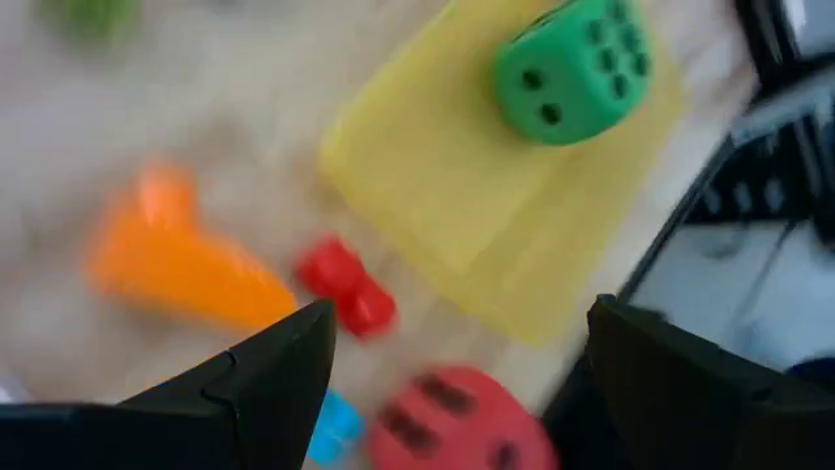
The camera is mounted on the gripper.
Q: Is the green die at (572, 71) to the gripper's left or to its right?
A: Right, as far as I can tell.
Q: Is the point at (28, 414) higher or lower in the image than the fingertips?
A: In the image, the point at (28, 414) appears lower than the fingertips.
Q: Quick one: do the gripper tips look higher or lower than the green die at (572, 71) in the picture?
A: In the picture, the gripper tips appear lower than the green die at (572, 71).
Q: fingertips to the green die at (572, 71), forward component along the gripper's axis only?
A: Approximately 186 millimetres.
